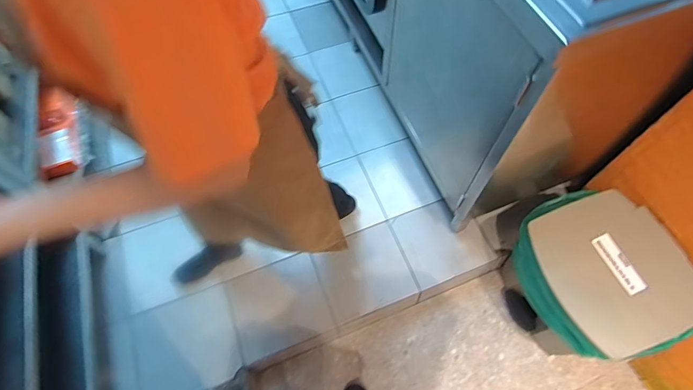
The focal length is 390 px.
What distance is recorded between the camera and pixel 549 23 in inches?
23.50

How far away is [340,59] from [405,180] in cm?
61.3

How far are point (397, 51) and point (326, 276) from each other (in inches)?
29.89

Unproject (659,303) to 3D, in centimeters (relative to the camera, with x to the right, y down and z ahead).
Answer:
(82.2, 28.5, 100.1)

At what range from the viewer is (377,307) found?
4.236ft

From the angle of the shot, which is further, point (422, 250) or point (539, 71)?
point (422, 250)

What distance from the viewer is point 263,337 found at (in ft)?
4.05

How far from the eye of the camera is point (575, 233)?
3.624 feet

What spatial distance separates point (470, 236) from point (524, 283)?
25.1 cm

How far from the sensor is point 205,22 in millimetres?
330

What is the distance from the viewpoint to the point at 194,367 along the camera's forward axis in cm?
120.9

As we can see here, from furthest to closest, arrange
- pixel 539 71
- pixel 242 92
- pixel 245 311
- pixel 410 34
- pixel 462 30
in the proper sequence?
1. pixel 245 311
2. pixel 410 34
3. pixel 462 30
4. pixel 539 71
5. pixel 242 92

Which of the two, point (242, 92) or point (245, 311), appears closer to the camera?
point (242, 92)

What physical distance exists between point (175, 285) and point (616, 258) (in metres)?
1.31

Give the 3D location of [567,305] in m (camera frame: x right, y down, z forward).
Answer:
(0.584, 0.292, 1.019)

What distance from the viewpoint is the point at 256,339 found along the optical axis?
1233 millimetres

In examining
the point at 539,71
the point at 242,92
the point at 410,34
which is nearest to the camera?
the point at 242,92

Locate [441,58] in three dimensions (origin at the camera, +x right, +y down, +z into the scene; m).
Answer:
(0.247, -0.353, 0.998)

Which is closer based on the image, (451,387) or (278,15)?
(451,387)

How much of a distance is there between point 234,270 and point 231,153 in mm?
965

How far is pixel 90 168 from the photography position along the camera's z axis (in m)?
1.31

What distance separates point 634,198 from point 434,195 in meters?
0.62

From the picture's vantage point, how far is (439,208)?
4.631 feet
